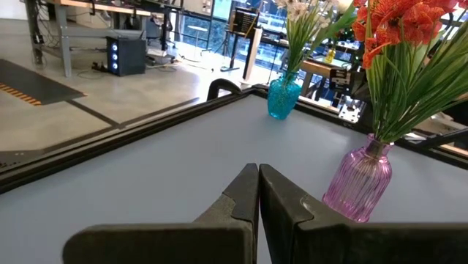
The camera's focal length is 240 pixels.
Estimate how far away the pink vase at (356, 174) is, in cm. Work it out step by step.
Physical span ≈ 5.9 cm
Edge pixels: (340, 165), (384, 189)
Span in pixels = √((384 − 340)² + (189 − 165)²) = 50 px
Depth = focal length × physical span / span in pixels = 240 × 5.9 / 50 = 28.3 cm
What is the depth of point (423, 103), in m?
0.246
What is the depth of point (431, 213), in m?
0.393
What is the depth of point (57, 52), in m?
2.820
